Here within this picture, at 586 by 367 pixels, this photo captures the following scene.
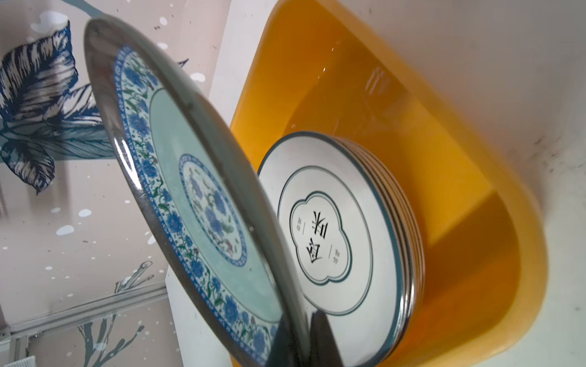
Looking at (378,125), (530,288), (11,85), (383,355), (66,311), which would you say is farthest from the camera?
(66,311)

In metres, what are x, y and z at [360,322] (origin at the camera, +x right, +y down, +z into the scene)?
(0.048, 0.090, 0.203)

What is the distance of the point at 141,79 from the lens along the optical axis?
11.5cm

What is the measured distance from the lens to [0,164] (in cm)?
49.5

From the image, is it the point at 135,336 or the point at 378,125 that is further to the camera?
the point at 135,336

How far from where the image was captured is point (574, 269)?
0.484ft

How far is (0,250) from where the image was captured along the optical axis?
2.035 feet

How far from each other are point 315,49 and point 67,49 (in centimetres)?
39.4

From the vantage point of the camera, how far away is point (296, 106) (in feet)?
0.984

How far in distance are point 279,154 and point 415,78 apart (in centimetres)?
14.6

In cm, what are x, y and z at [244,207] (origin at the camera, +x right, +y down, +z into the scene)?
(-1.1, 0.5, 6.6)

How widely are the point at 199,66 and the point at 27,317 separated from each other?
0.810 metres

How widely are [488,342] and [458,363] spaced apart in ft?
0.063

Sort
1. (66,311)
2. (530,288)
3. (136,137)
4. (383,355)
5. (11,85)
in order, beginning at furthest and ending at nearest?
(66,311) > (11,85) > (383,355) > (136,137) > (530,288)

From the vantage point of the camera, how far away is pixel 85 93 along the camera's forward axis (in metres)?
0.471

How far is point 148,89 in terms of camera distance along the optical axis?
0.390ft

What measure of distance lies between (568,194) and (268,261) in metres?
0.169

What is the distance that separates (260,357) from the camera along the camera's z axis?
0.141 meters

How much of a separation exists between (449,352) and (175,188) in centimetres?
15.9

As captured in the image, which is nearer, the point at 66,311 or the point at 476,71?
the point at 476,71

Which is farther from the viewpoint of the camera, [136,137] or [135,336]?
[135,336]

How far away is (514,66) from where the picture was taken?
155 mm

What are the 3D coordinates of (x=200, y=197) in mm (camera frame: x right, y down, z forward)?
(-45, 6, 143)
